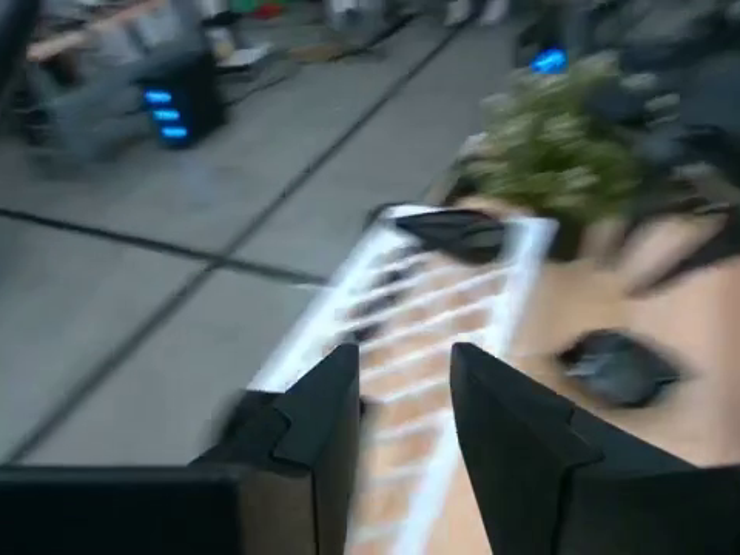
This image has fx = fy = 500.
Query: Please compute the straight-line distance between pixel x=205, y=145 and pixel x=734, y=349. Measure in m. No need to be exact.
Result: My estimate is 3.3 m.
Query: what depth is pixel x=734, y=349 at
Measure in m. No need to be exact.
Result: I'd say 0.5 m.
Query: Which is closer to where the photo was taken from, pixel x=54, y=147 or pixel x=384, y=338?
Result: It's pixel x=384, y=338.
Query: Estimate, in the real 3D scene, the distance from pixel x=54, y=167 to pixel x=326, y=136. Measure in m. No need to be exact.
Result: Straight line: 2.0 m.
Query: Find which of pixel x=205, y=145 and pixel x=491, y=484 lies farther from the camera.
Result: Pixel x=205, y=145 is further away.
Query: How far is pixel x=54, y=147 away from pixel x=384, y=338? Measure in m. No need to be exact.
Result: Approximately 3.5 m.
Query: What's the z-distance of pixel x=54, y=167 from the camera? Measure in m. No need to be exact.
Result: 3.5 m from the camera.
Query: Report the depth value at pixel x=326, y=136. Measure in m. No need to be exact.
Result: Estimated at 3.1 m.
